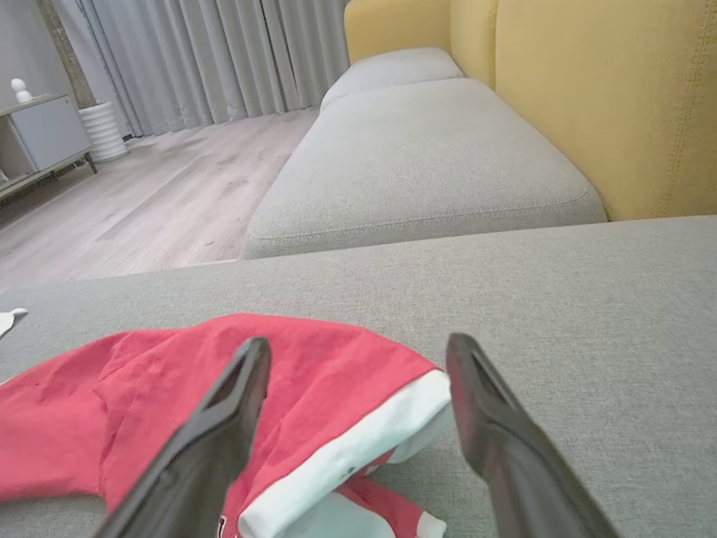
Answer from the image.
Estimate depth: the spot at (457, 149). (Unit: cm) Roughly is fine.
Around 80 cm

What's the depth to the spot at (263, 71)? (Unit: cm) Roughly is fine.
Around 363 cm

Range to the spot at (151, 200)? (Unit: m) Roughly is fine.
Around 2.17 m

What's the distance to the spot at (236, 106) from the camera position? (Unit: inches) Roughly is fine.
Around 148 in

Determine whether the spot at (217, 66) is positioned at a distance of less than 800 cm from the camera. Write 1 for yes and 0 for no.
1

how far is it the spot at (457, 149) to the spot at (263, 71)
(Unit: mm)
Around 3272 mm

